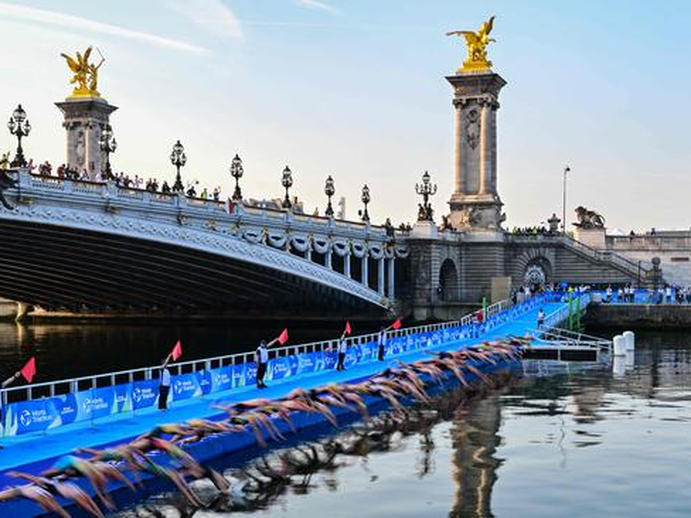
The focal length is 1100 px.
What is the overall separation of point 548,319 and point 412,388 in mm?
36398

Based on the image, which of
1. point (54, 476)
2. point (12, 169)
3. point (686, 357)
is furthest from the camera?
point (686, 357)

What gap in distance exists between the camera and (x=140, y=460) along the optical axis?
86.3ft

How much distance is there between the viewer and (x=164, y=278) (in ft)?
263

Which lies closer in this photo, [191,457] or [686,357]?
[191,457]

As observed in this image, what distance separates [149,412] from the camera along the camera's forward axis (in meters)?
33.2

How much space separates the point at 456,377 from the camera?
51026 mm

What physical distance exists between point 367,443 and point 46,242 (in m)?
33.5

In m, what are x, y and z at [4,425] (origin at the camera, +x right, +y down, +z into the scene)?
(-8.62, 4.21, 28.23)

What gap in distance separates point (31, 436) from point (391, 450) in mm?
10324

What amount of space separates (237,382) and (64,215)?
62.2ft

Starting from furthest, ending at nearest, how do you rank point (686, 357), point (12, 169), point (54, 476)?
point (686, 357)
point (12, 169)
point (54, 476)

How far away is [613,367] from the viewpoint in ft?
191

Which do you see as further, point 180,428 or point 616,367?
point 616,367

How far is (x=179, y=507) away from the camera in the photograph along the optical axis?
25.2 meters

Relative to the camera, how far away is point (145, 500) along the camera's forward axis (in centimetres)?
2579

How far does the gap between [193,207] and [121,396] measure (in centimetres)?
3439

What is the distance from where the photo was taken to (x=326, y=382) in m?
42.5

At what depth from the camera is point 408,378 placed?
4415cm

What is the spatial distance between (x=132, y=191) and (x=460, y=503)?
4154 centimetres

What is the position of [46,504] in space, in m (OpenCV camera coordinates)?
(-6.28, 5.16, 23.37)

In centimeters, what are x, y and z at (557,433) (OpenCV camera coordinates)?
(683, 565, 3529)

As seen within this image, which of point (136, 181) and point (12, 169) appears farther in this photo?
point (136, 181)
